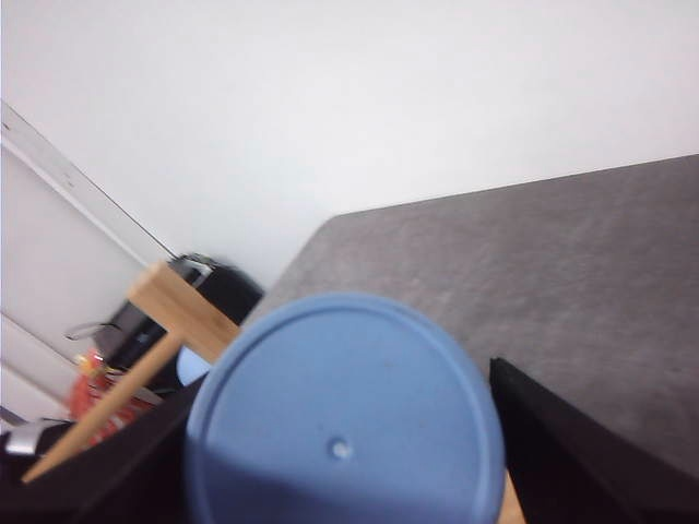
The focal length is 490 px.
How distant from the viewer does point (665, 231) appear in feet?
1.673

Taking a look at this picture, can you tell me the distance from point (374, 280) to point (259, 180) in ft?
1.747

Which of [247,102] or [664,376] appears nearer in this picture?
[664,376]

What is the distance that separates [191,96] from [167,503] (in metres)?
1.132

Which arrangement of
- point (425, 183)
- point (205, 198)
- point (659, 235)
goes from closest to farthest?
point (659, 235), point (425, 183), point (205, 198)

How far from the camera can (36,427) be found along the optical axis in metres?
0.393

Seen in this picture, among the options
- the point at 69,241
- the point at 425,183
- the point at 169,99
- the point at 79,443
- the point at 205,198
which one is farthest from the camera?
the point at 69,241

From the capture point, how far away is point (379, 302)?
97 millimetres

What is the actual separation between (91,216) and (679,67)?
2.115 m

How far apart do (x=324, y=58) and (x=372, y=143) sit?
16.2 cm

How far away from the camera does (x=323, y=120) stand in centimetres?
89.8

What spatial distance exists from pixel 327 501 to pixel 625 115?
0.624m

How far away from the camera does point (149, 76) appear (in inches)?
44.81

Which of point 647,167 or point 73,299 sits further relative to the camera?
point 73,299

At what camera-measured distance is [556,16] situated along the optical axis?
0.541 metres

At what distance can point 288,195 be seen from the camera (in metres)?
1.180

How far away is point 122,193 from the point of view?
6.348 feet

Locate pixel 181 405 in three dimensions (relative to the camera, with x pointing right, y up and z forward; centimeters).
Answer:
(-3.6, -2.9, 10.0)

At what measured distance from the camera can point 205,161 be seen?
1306mm

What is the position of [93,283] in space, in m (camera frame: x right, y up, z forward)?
(-1.150, -0.098, 2.152)

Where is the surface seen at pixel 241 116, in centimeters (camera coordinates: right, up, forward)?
(-24.6, 30.4, 104.2)

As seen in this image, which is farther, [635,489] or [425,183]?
[425,183]

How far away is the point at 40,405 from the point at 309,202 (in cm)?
168.0
